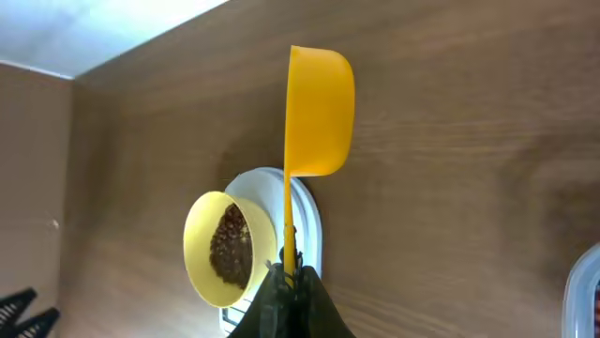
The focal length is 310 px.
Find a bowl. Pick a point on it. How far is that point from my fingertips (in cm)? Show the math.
Where the fingertips would meet: pixel (296, 280), depth ≈ 9.5 cm
Bowl: pixel (208, 249), depth ≈ 35.9 cm
Ahead = object depth - fingertip depth = 35.9 - 9.5 = 26.4 cm
Right of the fingertips ≈ -10.5 cm
Down from the fingertips ≈ 6.0 cm
Total distance = sqrt(ahead^2 + right^2 + down^2) = sqrt(26.4^2 + (-10.5)^2 + 6.0^2) = 29.0 cm
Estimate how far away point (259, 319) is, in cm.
6.1
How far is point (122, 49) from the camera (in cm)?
66.8
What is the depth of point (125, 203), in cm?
63.5
